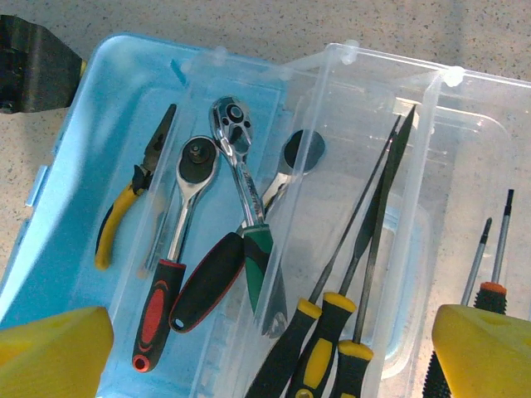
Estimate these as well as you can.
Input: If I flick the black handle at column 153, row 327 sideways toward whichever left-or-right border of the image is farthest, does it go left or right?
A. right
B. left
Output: A. right
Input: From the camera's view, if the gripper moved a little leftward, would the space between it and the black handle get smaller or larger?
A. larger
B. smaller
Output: B. smaller
